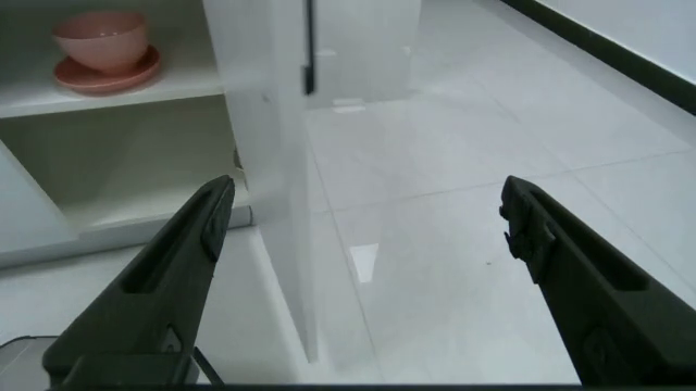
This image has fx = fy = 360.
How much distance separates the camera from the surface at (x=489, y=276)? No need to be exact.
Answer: 812 mm
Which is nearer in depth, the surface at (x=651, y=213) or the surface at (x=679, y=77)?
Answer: the surface at (x=651, y=213)
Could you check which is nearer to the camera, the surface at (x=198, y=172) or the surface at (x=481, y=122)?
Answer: the surface at (x=198, y=172)
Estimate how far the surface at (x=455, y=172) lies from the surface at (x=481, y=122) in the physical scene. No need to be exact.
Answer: 281 mm
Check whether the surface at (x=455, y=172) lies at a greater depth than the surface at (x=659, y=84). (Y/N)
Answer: N
